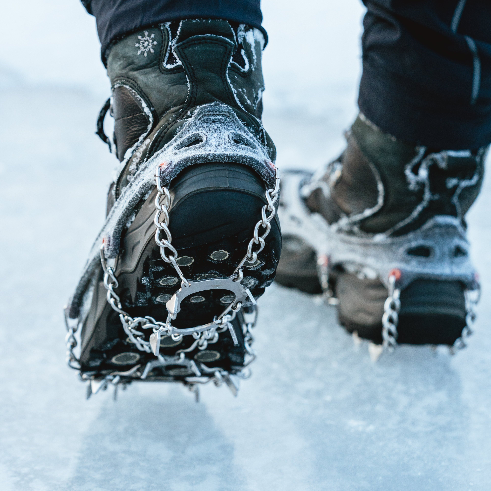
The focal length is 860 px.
the boot sole @ <201, 255> distance from viewpoint: 0.52 m
viewer distance to pixel <205, 76>: 0.55 m
lens-to-pixel <212, 64> distance: 0.55 m
pixel <452, 106> depth from viewpoint: 0.69 m
camera-to-pixel <478, 71> distance: 0.67 m
